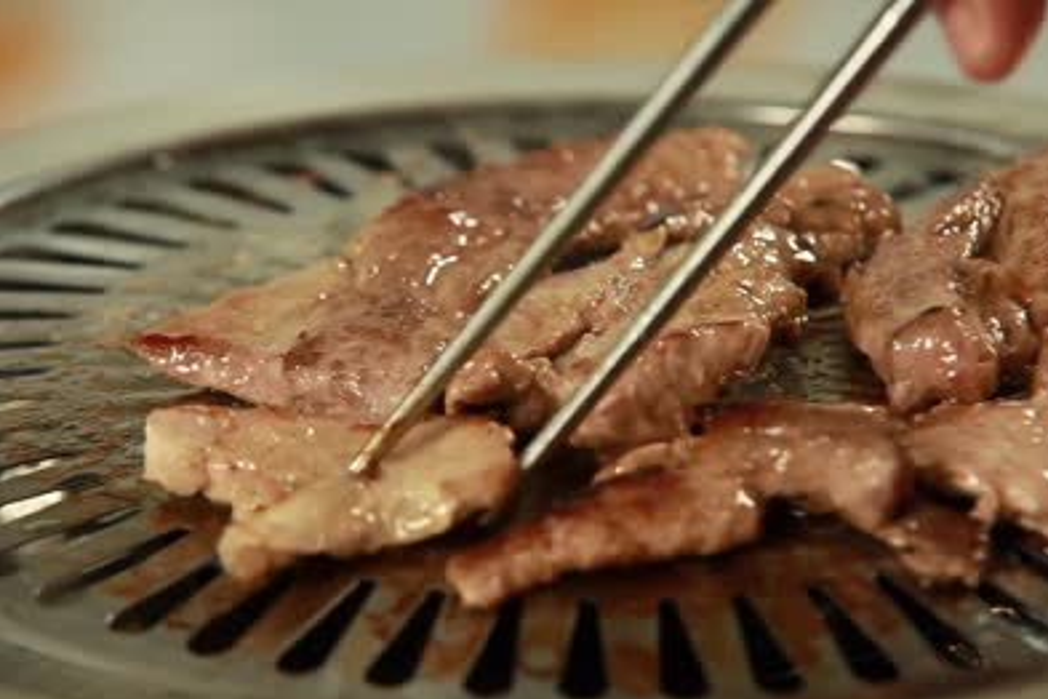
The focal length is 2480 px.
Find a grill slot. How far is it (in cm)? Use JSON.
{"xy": [9, 502], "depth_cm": 38.7}
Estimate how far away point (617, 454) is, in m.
0.376
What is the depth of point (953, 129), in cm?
54.0
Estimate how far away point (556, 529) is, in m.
0.356
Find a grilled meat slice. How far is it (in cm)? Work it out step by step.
Position in the image: (425, 278)
Endpoints: (180, 380), (740, 140)
Span in the image = √((740 - 180)² + (380 - 140)²) = 609 px
True span ≈ 10.6 cm
Distance = focal length × true span / span in the image = 2480 × 10.6 / 609 = 43.2 cm
